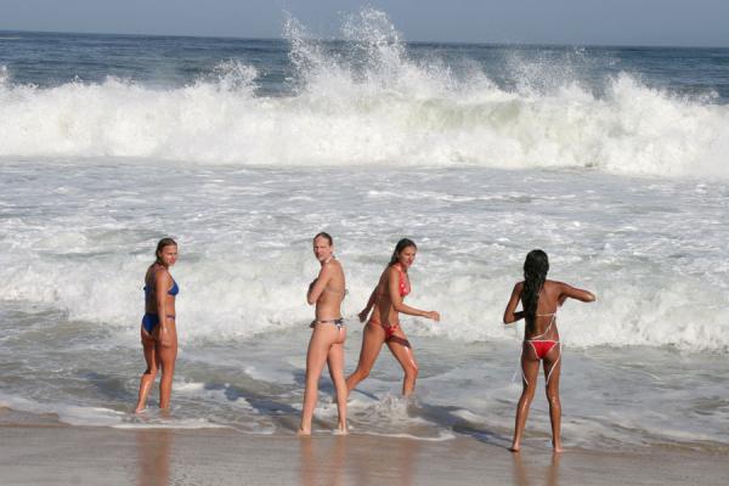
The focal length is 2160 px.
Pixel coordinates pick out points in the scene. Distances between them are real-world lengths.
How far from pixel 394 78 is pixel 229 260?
2965cm

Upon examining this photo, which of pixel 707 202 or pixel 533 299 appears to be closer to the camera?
pixel 533 299

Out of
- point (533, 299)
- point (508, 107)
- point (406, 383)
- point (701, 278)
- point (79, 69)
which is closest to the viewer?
point (533, 299)

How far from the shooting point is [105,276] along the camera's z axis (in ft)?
74.6

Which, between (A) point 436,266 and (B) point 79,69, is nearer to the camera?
(A) point 436,266

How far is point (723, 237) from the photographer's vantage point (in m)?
26.1

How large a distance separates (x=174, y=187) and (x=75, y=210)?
4.86m

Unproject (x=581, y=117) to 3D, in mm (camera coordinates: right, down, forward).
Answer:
(4629, -2684, 46062)

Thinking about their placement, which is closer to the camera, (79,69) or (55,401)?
(55,401)

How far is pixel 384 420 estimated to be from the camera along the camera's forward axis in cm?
1509

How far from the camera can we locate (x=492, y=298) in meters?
21.4

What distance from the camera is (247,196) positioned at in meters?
32.3

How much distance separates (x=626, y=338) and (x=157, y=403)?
557cm

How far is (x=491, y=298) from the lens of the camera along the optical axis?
21.4m

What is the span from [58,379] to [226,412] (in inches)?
76.1

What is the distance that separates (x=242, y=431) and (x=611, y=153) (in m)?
28.6

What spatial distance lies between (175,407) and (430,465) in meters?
3.29

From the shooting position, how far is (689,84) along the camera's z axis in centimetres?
7306

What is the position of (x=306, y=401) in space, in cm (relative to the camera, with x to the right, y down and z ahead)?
(-38, 104, 1415)

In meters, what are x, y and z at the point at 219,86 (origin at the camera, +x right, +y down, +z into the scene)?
(-3.52, -3.78, 52.28)

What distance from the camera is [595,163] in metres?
42.5

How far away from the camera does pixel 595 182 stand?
36.4 meters

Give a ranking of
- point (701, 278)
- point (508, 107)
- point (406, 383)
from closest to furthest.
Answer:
point (406, 383), point (701, 278), point (508, 107)
